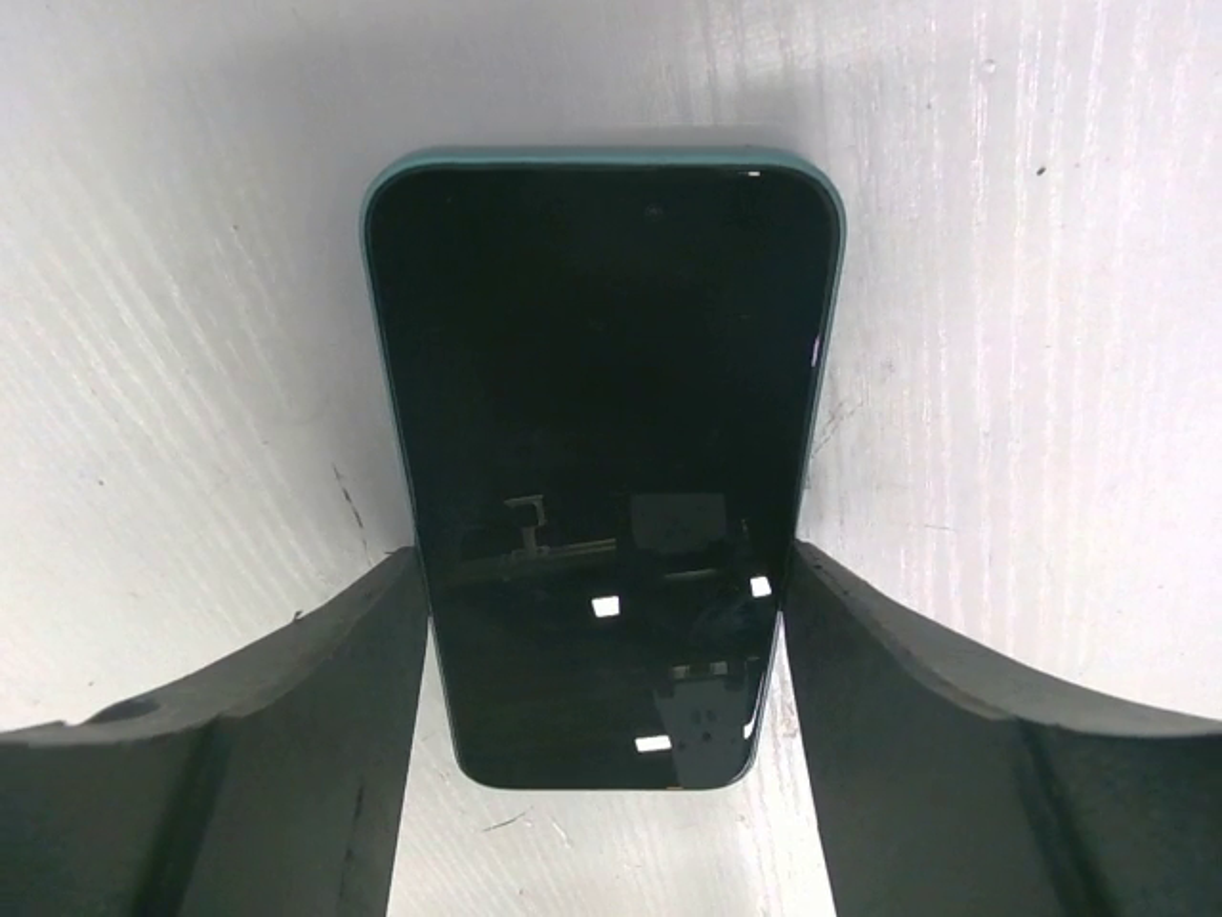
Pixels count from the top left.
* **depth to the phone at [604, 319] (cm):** 11.5
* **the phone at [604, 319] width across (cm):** 7.0
